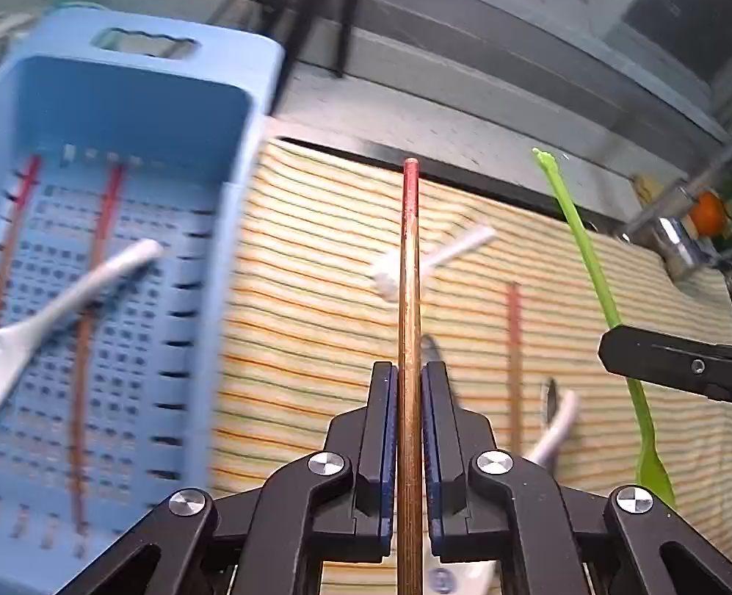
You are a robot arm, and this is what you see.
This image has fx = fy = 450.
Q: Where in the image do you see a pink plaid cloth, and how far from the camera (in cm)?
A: not found
